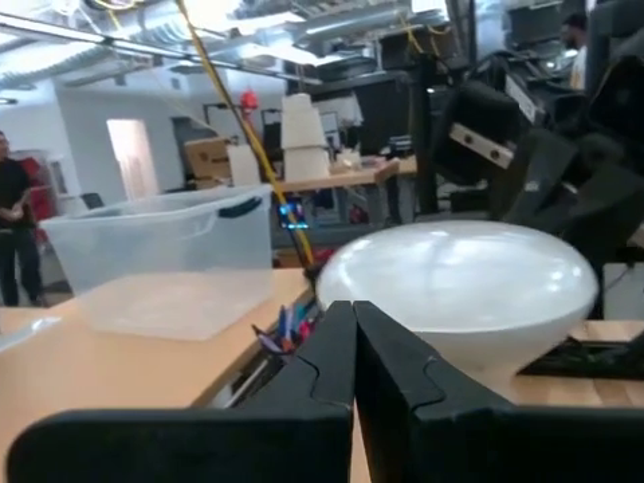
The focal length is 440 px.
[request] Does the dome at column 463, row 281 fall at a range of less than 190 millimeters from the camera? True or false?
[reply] True.
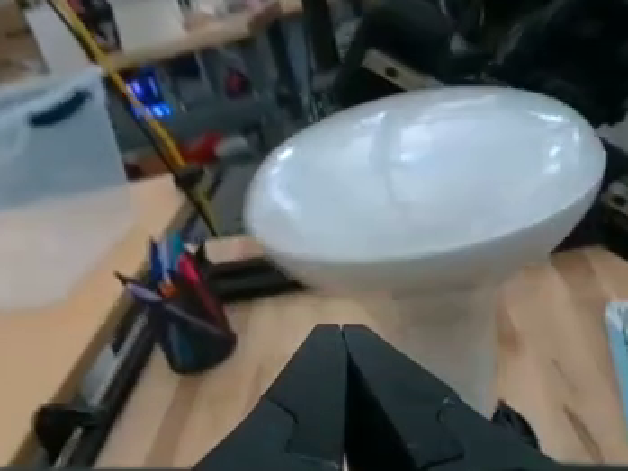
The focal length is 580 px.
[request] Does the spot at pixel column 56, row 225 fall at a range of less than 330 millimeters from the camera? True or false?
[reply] False.
